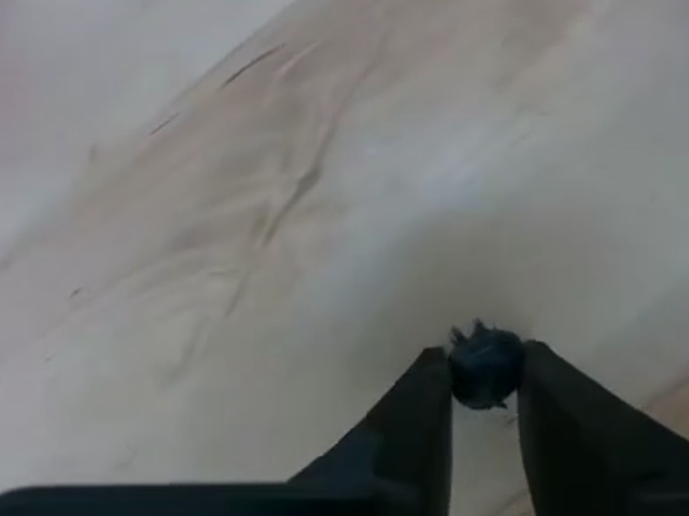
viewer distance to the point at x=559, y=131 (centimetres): 11
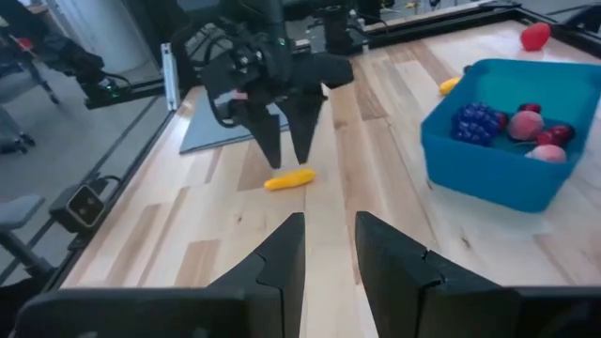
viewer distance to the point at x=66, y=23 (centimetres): 323
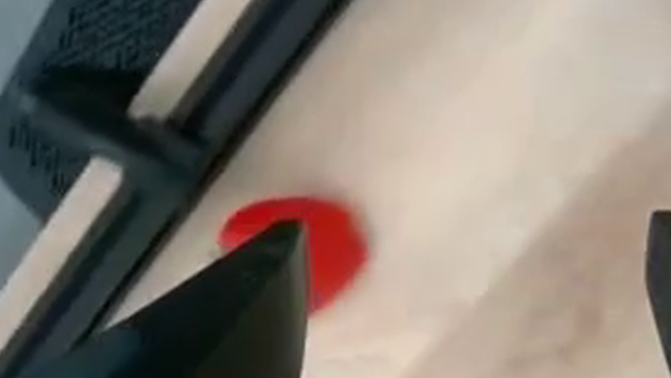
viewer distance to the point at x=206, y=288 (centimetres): 8
